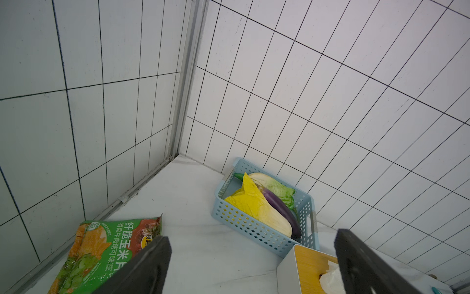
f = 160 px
**Question:** Would you say the green snack bag at (108, 243) is less than 5.5 inches from the gripper's fingertips? Return JSON.
**Answer:** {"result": false}

**Question:** Tell me the gap between the fingertips and the vegetable basket at (275, 241). Give it in inches. Return JSON.
**Answer:** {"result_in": 15.0}

